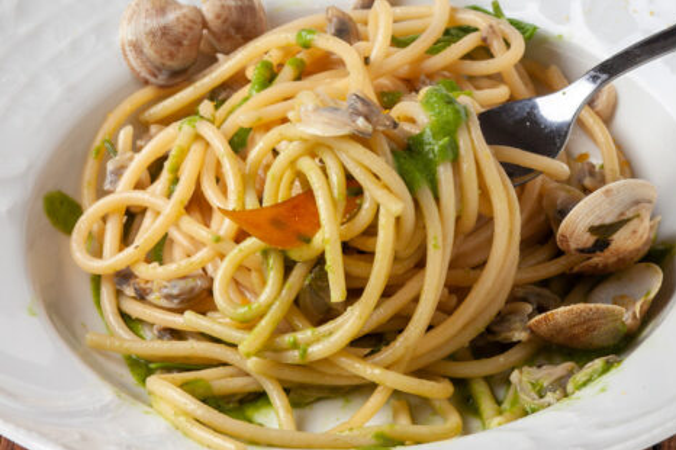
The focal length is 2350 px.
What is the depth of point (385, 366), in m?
0.582
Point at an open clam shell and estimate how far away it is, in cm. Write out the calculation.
Location: (602, 311)
Edges: (543, 338), (663, 279)
Size in pixels = √((663 - 543)² + (338 - 279)²) = 134 px
Physical size ≈ 3.3 cm
Depth = focal length · physical size / size in pixels = 2350 · 3.3 / 134 = 57.9 cm
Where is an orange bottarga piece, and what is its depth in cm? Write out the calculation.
Location: (286, 219)
Edges: (229, 219), (354, 212)
Size in pixels = √((354 - 229)² + (219 - 212)²) = 125 px
Physical size ≈ 3.1 cm
Depth = focal length · physical size / size in pixels = 2350 · 3.1 / 125 = 58.3 cm
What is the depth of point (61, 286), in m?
0.607
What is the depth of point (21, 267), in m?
0.590
